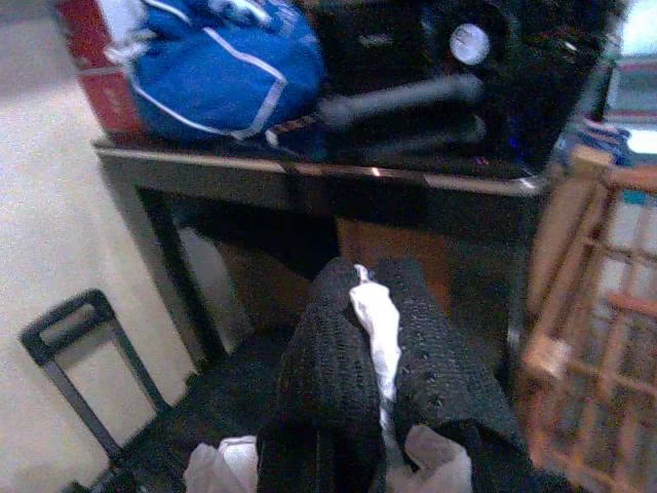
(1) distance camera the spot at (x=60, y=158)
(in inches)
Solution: 27.6 inches.
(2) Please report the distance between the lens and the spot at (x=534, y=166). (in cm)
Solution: 35.4 centimeters.
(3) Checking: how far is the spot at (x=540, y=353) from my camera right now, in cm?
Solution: 45.5 centimeters.
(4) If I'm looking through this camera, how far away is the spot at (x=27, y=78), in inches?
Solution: 25.6 inches.
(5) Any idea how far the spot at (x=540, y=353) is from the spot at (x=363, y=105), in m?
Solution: 0.340 meters.
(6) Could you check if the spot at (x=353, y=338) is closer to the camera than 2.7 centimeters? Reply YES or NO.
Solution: NO.
